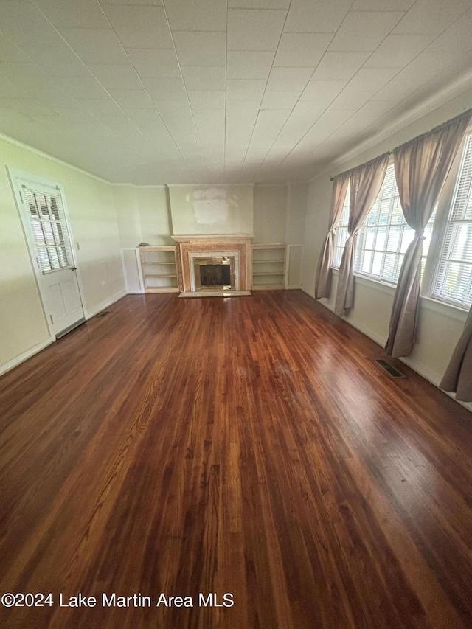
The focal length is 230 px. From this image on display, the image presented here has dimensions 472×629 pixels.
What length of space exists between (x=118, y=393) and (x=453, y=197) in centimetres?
352

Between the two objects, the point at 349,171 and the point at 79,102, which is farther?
the point at 349,171

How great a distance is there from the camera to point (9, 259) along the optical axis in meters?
2.71

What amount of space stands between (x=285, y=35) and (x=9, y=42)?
1.64 m

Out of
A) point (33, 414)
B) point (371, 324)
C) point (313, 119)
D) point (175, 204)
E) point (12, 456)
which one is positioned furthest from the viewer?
point (175, 204)

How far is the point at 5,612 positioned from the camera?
36.0 inches

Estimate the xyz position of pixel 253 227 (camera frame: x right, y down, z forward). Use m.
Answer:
(0.44, -2.20, 5.91)

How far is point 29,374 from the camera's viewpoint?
2.53 meters

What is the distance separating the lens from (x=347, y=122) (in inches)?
101

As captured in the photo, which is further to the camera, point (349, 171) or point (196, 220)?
point (196, 220)

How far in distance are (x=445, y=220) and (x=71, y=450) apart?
359 centimetres

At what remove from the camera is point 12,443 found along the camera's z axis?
1691 mm

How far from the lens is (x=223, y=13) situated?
124cm

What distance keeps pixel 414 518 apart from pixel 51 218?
4.96 metres

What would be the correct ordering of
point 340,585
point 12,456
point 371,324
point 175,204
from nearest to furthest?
point 340,585
point 12,456
point 371,324
point 175,204

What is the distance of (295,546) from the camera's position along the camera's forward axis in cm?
110

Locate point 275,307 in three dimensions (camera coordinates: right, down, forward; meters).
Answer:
(0.79, -0.13, 4.68)

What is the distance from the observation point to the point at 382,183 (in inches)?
117

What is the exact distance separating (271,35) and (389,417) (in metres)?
2.73

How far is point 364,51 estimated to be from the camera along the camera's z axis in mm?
1529

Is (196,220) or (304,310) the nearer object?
(304,310)

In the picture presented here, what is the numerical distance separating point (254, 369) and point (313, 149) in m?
3.25

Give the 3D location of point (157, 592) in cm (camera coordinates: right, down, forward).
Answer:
(-32, 115, 96)
